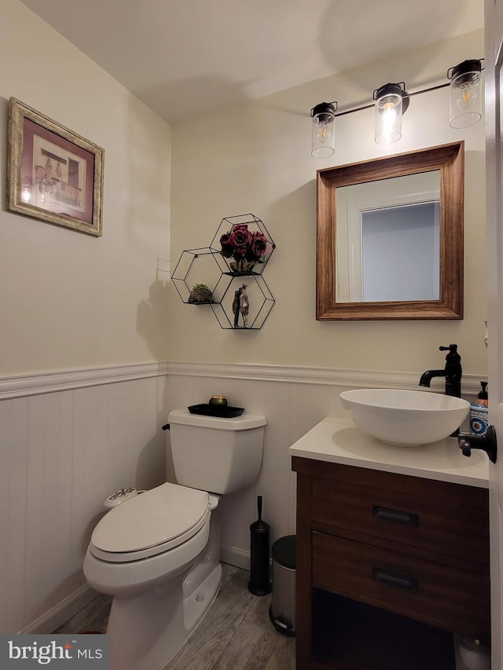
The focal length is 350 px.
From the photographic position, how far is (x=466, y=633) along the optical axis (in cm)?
95

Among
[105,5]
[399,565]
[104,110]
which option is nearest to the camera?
[399,565]

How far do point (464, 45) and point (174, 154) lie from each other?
1482mm

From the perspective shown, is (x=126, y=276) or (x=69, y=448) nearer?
(x=69, y=448)

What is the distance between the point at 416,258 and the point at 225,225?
974mm

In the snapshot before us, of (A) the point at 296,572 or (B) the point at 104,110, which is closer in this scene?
(A) the point at 296,572

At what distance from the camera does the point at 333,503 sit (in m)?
1.12

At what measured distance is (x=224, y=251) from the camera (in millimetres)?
1723

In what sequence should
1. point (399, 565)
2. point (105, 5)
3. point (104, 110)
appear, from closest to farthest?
point (399, 565)
point (105, 5)
point (104, 110)

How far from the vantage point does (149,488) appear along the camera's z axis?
6.26ft

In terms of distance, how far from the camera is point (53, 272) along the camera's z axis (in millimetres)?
1439

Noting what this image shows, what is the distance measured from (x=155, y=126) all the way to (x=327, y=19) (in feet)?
3.38

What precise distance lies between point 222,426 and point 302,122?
151cm

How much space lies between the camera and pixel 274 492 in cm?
172

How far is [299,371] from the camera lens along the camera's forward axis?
1.68 meters

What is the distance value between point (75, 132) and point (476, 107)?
1.60 m

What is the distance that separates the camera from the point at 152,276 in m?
1.96

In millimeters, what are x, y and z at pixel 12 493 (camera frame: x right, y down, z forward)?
(-869, 578, 1271)

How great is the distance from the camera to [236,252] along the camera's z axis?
5.55ft

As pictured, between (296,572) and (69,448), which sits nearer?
(296,572)

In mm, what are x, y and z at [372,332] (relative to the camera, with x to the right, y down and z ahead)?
(537, -10, 1542)

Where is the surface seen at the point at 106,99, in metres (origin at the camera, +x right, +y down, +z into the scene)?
(-0.69, -1.13, 1.67)

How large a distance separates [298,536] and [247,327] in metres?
0.98
